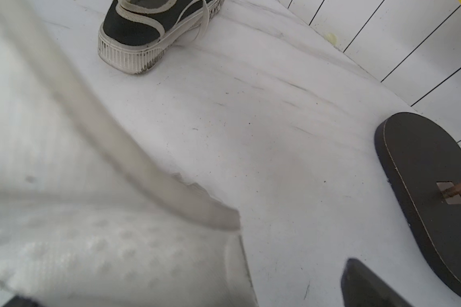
(1) Is the gripper going to be short of the sneaker even after moving 70 cm in the direction it points? Format: JSON
Solution: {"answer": false}
(2) Left of the end effector or right of it, where's the sneaker? Format: JSON
Solution: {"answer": "left"}
(3) tell me up or down in the wrist image to point at the sneaker
Format: JSON
Solution: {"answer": "up"}
